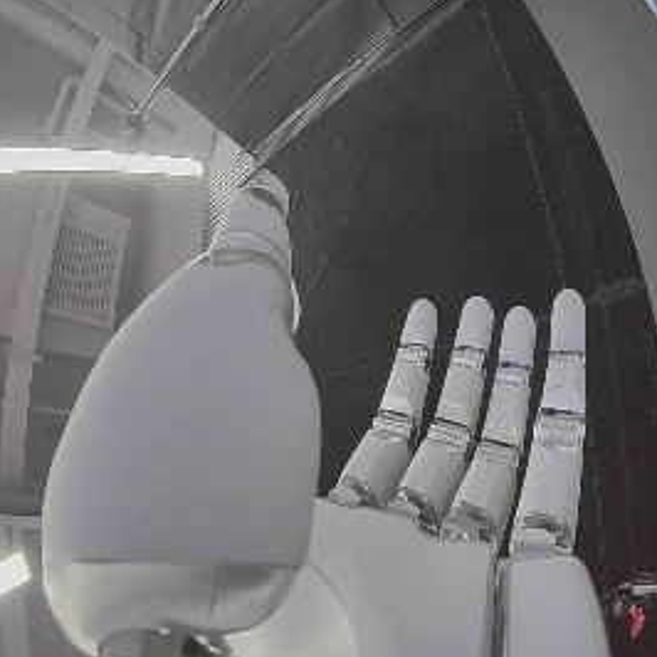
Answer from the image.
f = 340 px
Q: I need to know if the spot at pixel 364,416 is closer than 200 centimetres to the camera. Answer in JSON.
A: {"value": true}
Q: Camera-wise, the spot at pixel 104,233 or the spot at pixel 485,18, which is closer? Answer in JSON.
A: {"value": "spot at pixel 485,18"}
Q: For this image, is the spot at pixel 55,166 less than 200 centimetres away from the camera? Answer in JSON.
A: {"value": true}
